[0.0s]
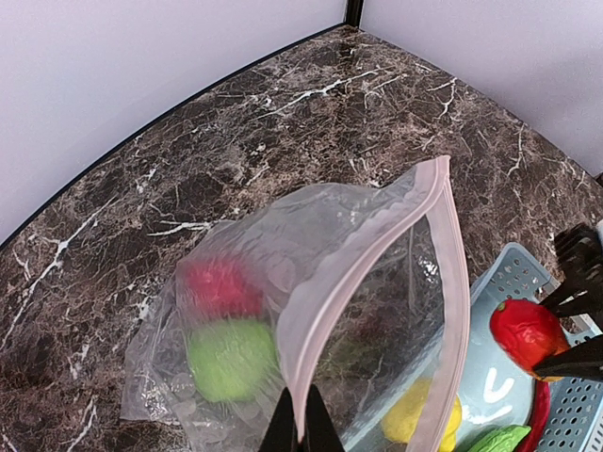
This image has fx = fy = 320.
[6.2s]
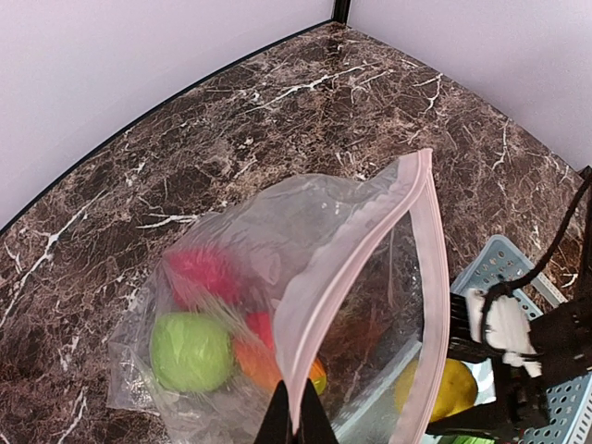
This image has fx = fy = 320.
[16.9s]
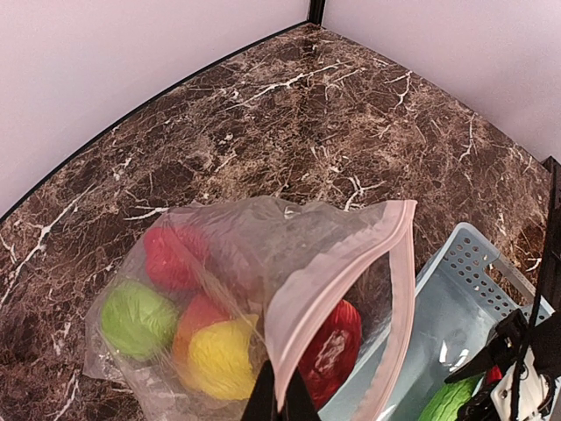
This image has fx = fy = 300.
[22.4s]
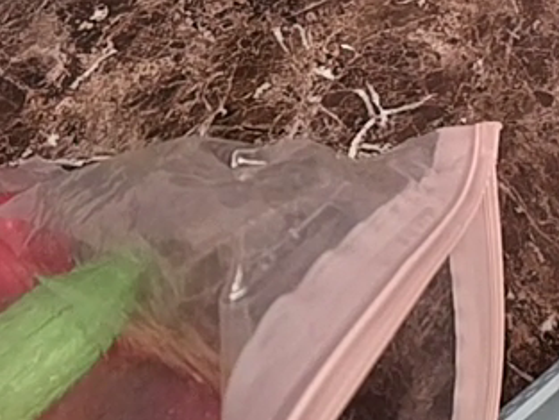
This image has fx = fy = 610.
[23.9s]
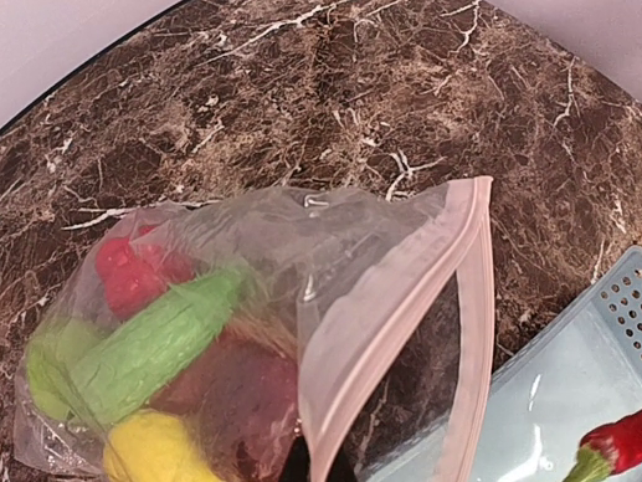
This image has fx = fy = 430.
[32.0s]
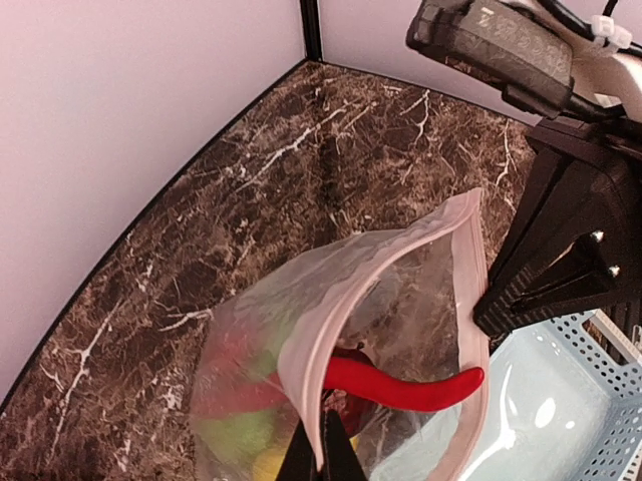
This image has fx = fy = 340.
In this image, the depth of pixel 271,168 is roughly 0.547 m.
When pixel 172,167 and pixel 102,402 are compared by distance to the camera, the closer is pixel 102,402.
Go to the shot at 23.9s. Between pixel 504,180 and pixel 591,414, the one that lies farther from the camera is pixel 504,180.
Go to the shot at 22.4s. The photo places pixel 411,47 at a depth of 0.430 m.
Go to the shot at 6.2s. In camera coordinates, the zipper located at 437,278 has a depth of 0.154 m.
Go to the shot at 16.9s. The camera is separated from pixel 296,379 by 0.076 m.
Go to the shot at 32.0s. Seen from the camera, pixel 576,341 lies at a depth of 0.315 m.
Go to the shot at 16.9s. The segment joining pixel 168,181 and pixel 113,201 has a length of 0.083 m.
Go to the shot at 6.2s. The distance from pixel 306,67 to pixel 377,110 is 0.162 m.
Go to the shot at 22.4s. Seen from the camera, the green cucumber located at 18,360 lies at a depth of 0.215 m.
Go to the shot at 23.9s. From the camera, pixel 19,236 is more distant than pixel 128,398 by 0.111 m.
